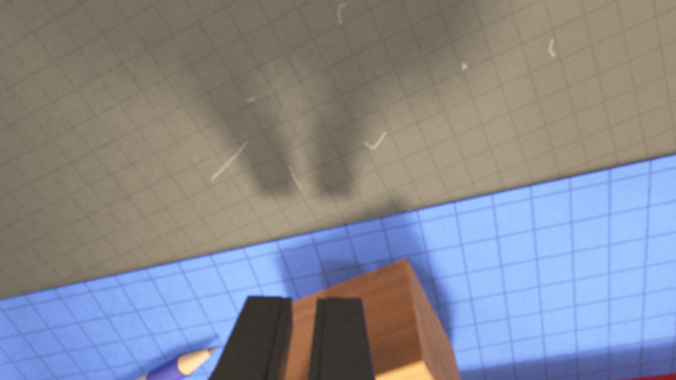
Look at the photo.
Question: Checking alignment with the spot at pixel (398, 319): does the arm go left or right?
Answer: right

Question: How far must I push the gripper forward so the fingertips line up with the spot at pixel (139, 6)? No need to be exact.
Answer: approximately 41 mm

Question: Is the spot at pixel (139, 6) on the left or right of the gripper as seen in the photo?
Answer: left

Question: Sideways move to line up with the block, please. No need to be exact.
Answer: right: 24 mm

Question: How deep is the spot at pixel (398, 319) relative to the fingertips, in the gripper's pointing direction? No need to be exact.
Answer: approximately 8 mm

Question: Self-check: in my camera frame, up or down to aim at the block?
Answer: down

